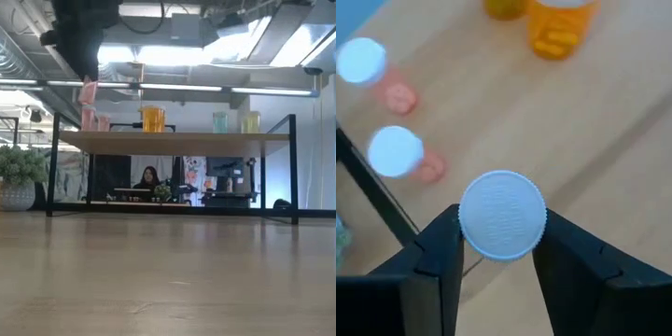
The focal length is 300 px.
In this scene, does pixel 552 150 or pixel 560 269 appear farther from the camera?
pixel 552 150

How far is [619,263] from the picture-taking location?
6.8 cm

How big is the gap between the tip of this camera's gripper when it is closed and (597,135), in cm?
12.1

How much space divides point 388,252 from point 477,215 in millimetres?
303

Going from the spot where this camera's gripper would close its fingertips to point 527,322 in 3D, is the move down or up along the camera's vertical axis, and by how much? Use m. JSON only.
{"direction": "down", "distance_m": 0.146}

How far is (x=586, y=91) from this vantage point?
0.209m

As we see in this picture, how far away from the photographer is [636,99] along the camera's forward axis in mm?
206

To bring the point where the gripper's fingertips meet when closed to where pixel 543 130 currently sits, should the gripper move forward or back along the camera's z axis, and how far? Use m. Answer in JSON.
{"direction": "forward", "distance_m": 0.098}

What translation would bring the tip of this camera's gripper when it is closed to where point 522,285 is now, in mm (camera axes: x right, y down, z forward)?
(22, 108, 222)

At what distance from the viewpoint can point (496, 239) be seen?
88 mm

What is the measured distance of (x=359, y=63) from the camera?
161 mm

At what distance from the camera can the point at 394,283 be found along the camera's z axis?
0.035m

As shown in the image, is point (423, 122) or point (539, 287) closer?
point (423, 122)

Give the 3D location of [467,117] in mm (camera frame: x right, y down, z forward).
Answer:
(-27, -36, 213)

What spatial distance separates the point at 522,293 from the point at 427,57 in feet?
0.843

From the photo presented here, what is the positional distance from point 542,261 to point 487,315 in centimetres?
27.4

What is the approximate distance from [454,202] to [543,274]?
0.122 m

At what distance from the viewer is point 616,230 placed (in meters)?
0.333

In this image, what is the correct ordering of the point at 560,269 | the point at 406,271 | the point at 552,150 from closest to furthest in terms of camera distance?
the point at 406,271
the point at 560,269
the point at 552,150

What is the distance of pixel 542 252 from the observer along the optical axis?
9.2 cm

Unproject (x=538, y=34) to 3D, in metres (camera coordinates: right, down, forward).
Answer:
(0.022, -0.088, 0.204)

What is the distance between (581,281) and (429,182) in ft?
0.506

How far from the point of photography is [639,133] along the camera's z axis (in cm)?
34.7

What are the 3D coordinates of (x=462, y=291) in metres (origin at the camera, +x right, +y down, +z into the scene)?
(-0.047, 0.140, 0.335)

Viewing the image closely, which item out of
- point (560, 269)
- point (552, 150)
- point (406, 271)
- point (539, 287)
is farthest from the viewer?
point (539, 287)

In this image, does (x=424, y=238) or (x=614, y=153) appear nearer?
(x=424, y=238)

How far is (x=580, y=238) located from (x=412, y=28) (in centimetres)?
21.2
